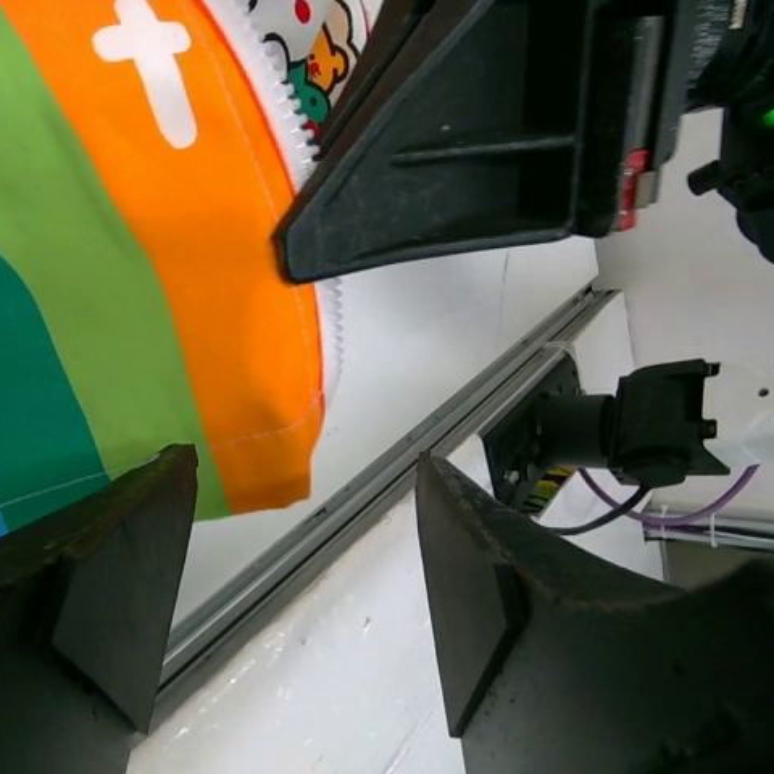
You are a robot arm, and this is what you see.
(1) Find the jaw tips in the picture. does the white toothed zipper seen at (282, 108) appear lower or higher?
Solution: higher
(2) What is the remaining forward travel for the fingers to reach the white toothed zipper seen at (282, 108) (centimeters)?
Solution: about 4.9 centimeters
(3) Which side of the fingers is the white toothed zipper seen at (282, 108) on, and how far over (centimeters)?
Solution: left by 0.4 centimeters
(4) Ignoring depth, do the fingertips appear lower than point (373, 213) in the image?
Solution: yes
